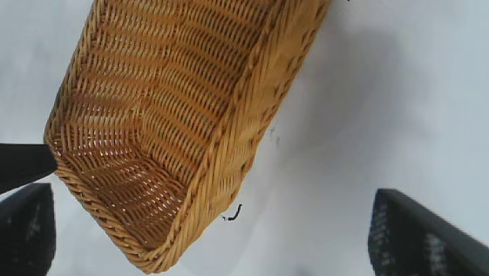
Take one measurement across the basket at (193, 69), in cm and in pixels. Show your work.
Real span ≈ 17.2 cm
Opposite edges: (83, 28), (279, 101)
Span in the image = √((279 - 83)² + (101 - 28)²) = 209 px
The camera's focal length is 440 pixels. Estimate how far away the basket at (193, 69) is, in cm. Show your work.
Depth = focal length · real span / span in the image = 440 · 17.2 / 209 = 36.2 cm
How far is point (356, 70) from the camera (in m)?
0.305
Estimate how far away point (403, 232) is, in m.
0.102
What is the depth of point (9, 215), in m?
0.095
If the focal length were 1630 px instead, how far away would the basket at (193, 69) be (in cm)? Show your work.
Depth = focal length · real span / span in the image = 1630 · 17.2 / 209 = 134.1 cm
